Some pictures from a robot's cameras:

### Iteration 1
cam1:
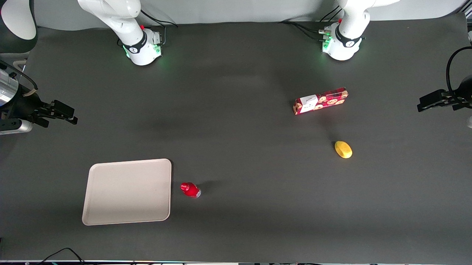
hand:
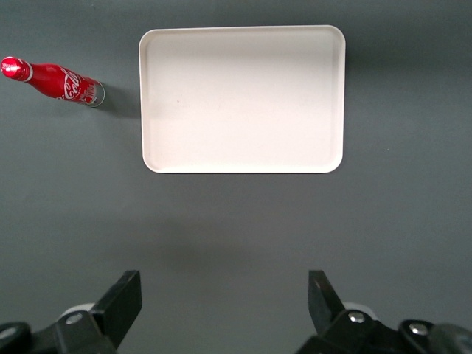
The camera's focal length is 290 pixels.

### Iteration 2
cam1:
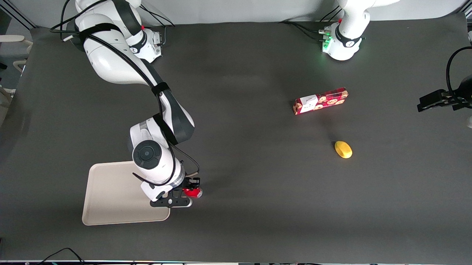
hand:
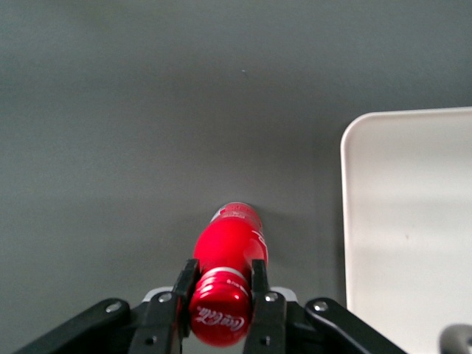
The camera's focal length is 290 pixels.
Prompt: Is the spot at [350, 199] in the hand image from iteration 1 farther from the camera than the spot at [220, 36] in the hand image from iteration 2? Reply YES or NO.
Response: YES

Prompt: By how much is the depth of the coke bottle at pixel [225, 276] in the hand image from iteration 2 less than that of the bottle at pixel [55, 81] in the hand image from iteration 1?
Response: 31 cm

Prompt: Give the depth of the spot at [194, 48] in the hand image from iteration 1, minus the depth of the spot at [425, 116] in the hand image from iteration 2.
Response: 24 cm

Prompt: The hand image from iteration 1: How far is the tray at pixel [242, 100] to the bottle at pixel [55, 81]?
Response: 31 cm

